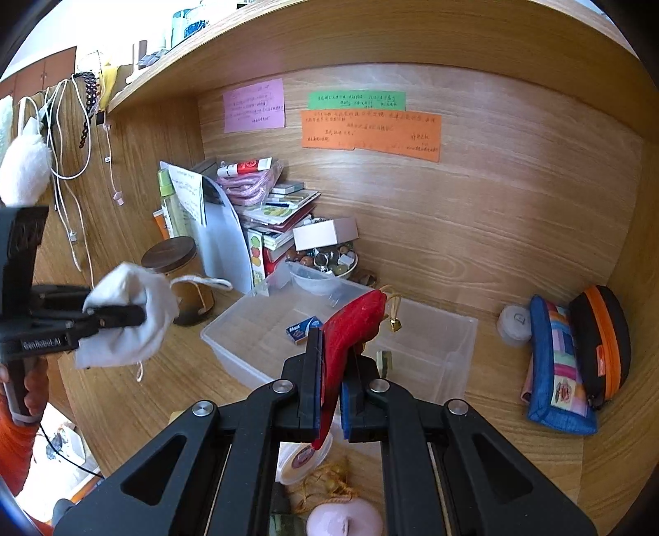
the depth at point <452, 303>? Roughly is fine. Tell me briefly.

374 mm or so.

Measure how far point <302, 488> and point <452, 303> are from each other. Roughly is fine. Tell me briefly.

About 338 mm apart.

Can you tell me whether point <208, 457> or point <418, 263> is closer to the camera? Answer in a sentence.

It looks like point <208, 457> is nearer.

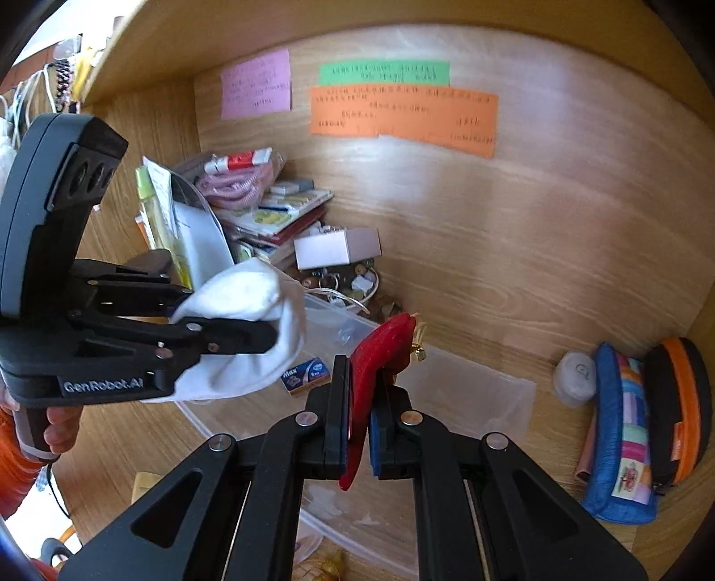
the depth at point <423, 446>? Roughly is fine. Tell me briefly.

67 mm or so.

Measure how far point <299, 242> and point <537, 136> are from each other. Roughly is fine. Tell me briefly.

About 271 mm apart.

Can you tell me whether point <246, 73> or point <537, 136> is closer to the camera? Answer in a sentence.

It looks like point <537, 136> is nearer.

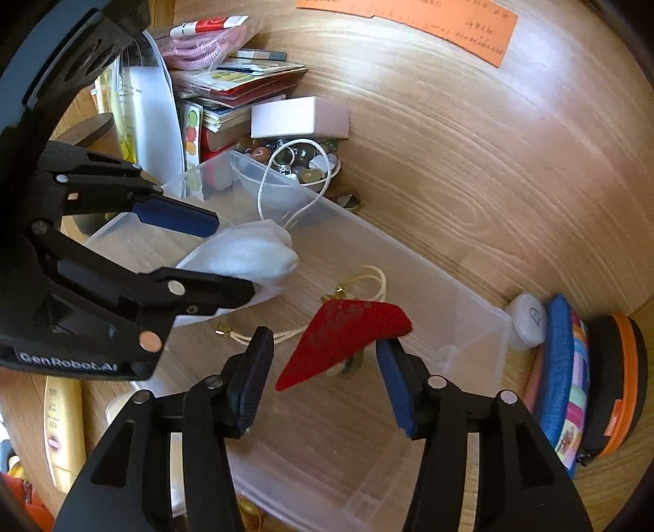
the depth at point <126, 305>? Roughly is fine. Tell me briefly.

70 mm or so.

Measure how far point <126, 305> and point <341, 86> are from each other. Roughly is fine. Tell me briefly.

About 261 mm apart.

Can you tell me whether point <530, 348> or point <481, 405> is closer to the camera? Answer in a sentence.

It looks like point <481, 405> is nearer.

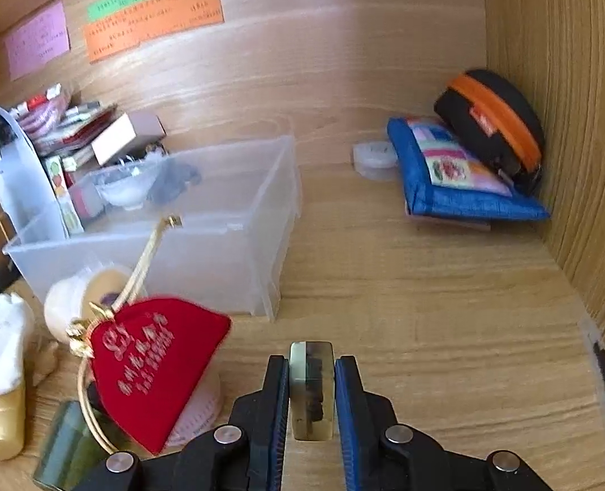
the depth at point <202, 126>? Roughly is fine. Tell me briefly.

442 mm or so.

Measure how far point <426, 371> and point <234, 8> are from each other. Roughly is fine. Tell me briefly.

About 431 mm apart.

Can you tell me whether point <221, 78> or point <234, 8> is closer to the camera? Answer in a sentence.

It looks like point <234, 8> is nearer.

